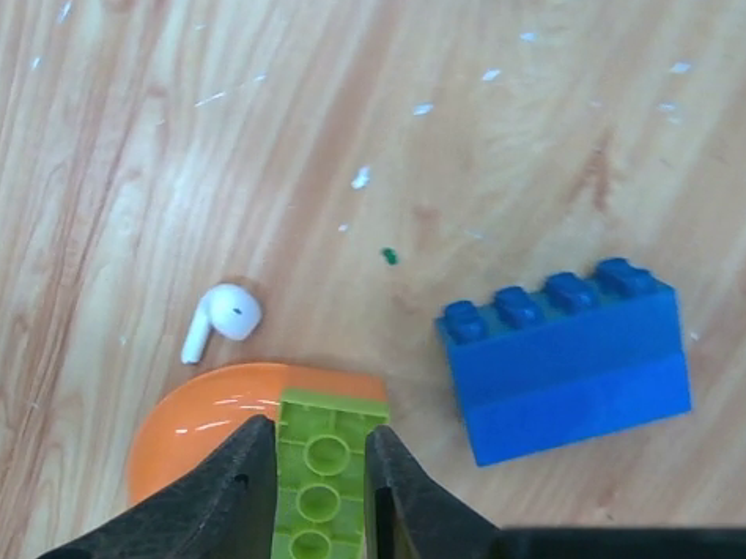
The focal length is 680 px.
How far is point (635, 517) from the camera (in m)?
0.242
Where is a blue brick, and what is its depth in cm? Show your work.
Position in the image: (565, 353)
Edges: (456, 388), (679, 327)
Apparent size = sqrt((679 - 456)^2 + (388 - 327)^2) = 231 px
Real size ≈ 6.4 cm
Depth = focal length * real size / apparent size = 680 * 6.4 / 231 = 18.8 cm
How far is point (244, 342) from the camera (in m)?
0.218
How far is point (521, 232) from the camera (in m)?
0.208
